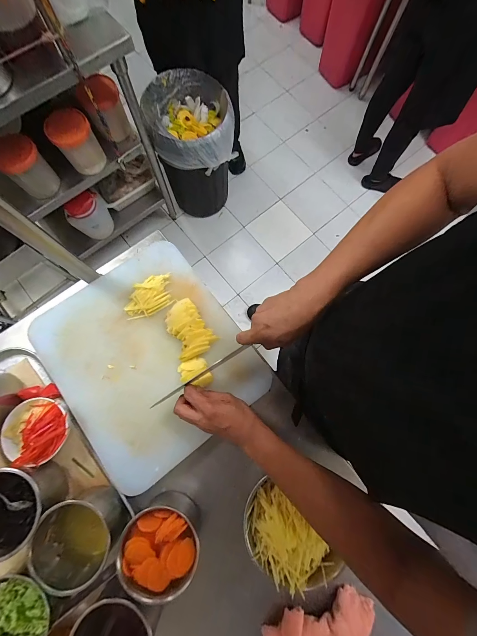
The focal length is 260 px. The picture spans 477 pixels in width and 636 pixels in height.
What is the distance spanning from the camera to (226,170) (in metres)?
1.429

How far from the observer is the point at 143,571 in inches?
15.55

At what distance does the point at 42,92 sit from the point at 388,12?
190.0cm

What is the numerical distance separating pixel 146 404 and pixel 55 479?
19.7 cm

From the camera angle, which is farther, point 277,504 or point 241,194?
point 241,194

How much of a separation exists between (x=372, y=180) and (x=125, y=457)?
1.971m

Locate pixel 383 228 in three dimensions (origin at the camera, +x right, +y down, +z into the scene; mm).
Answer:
(197, -123, 357)

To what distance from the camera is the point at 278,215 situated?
170.7 centimetres

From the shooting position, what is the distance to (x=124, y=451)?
1.552 ft

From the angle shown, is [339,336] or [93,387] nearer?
[339,336]

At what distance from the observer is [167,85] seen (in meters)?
1.149

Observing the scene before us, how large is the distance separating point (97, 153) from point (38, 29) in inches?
15.04

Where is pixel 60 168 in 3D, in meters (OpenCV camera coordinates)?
(-0.671, -0.564, 0.990)

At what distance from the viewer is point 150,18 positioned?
993mm

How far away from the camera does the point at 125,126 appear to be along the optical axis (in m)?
1.074

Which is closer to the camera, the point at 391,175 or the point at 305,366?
the point at 305,366

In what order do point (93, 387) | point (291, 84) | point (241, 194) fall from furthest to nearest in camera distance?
point (291, 84), point (241, 194), point (93, 387)

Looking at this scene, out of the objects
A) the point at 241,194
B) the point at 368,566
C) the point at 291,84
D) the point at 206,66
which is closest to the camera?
the point at 368,566

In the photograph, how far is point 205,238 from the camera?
1.686 metres

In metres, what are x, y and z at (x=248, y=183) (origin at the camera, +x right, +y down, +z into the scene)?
(0.063, -0.848, 1.655)

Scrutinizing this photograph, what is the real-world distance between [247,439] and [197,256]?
4.557ft

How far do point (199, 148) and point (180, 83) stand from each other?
1.156 ft

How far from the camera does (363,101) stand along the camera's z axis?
1845 millimetres
